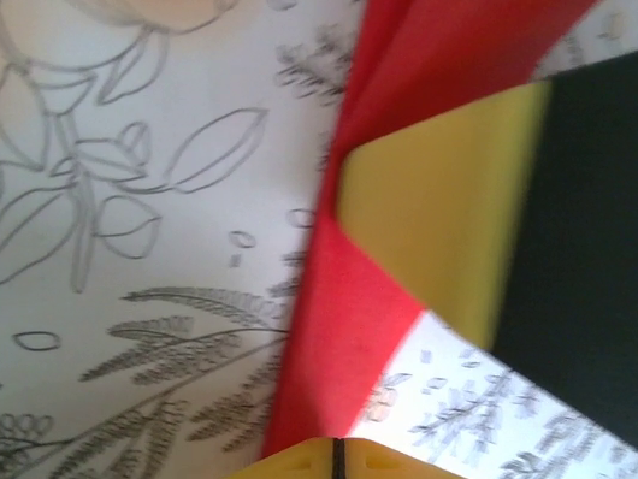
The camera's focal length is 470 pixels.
Prompt: What is the depth gap between the gripper fingertips and the red paper at (x=338, y=324), along the approach direction only?
Response: 16 millimetres

Prompt: what's the in-plane offset to the red paper at (x=338, y=324) from the tool tip's line
A) 0 millimetres left; 22 millimetres up B) 0 millimetres left; 22 millimetres down
Response: A

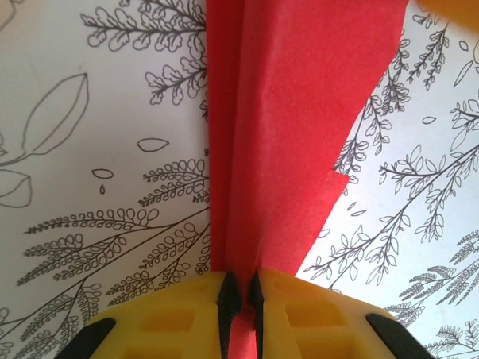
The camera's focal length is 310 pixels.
Prompt: What is the depth gap between the gripper fingertips and the paper plane at (x=295, y=97), along the approach direction only?
A) 11 millimetres B) 22 millimetres
Response: A

Prompt: what's the in-plane offset to the paper plane at (x=295, y=97) from the tool tip's line
A) 14 millimetres right; 54 millimetres up B) 14 millimetres right; 54 millimetres down
Response: A

